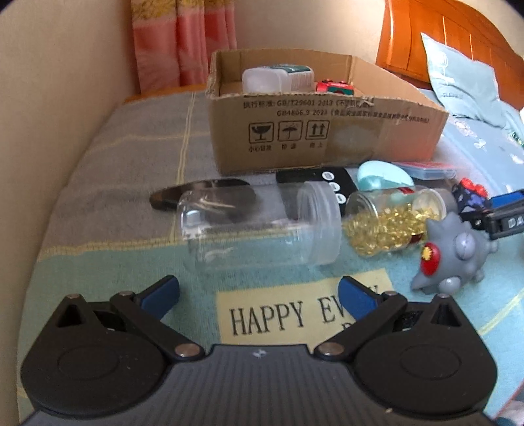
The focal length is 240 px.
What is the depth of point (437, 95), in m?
0.77
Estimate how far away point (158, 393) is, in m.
0.04
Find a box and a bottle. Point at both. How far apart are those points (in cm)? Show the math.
Box: pixel (388, 122), depth ~ 19.3 cm
Bottle: pixel (233, 226), depth ~ 13.5 cm
Gap in the image plane ~ 16.7 cm
Depth gap = 19.3 - 13.5 = 5.8 cm
Total distance = sqrt(gap in the image plane**2 + depth gap**2) = sqrt(16.7**2 + 5.8**2) = 17.7 cm
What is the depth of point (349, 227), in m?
0.17
